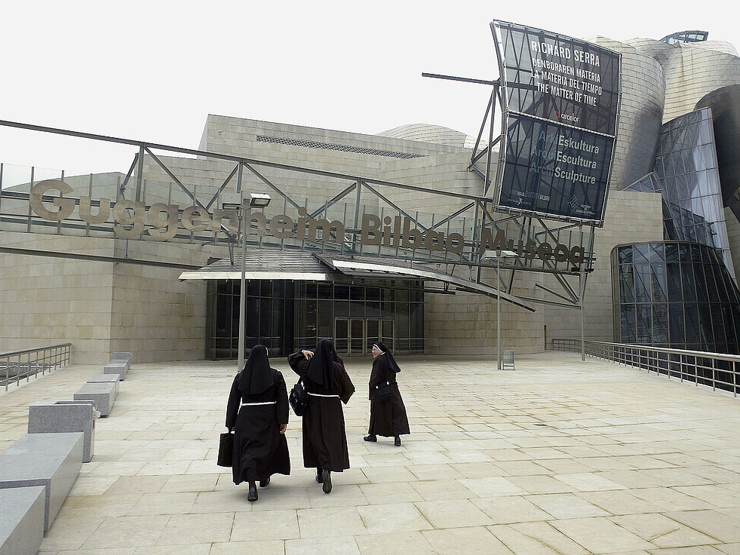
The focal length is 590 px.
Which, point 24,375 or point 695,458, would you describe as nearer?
point 695,458

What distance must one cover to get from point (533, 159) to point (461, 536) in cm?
2784

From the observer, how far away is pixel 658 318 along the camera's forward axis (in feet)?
115

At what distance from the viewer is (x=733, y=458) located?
810cm

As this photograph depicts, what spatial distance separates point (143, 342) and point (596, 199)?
24532 millimetres

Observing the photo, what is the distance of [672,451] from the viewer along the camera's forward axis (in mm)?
8669

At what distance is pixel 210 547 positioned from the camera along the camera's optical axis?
4821 millimetres

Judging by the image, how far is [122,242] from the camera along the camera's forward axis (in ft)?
81.0

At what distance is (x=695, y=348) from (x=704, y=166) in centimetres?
2124

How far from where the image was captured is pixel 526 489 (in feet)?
21.6

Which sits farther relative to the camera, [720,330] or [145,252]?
[720,330]

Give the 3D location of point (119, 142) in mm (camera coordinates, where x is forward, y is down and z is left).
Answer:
(23691, -5391, 9956)

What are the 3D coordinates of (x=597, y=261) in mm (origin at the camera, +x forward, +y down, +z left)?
(42346, -1185, -16600)

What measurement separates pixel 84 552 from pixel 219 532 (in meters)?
1.05

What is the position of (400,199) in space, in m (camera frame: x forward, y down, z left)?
(36.68, -4.88, -1.89)

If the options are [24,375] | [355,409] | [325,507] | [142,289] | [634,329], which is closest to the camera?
[325,507]

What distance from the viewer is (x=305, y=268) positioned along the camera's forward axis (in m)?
25.0

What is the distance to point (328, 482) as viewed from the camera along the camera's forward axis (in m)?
6.47

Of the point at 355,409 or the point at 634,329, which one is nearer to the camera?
the point at 355,409

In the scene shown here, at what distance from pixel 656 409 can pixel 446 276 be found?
48.7 feet

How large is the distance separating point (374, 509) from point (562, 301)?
126 feet

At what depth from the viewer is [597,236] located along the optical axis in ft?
139

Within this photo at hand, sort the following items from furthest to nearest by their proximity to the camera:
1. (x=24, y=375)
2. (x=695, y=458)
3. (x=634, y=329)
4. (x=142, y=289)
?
1. (x=634, y=329)
2. (x=142, y=289)
3. (x=24, y=375)
4. (x=695, y=458)
